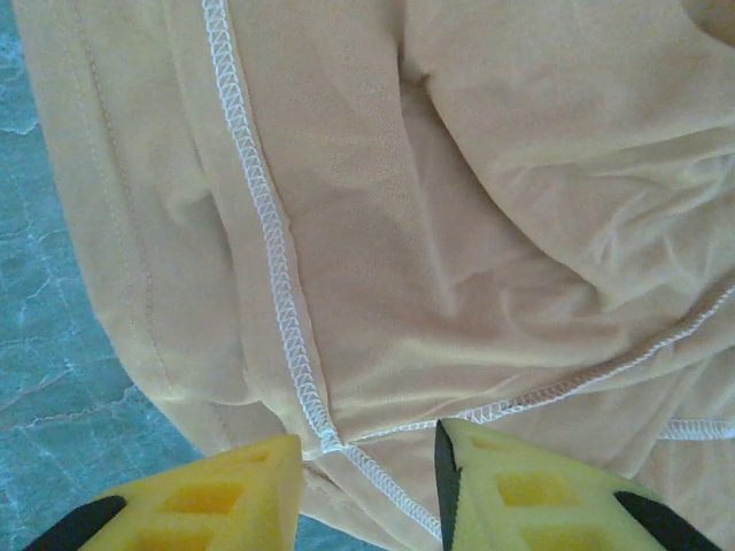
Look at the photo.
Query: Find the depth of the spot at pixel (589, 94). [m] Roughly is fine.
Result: 0.16 m
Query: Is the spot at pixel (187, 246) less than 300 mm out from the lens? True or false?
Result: True
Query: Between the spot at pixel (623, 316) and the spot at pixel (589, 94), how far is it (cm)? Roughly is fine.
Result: 9 cm
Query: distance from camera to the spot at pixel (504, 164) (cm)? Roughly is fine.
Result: 16 cm
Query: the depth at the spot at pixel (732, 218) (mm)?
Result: 176 mm
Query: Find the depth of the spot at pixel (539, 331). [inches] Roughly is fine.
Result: 7 in
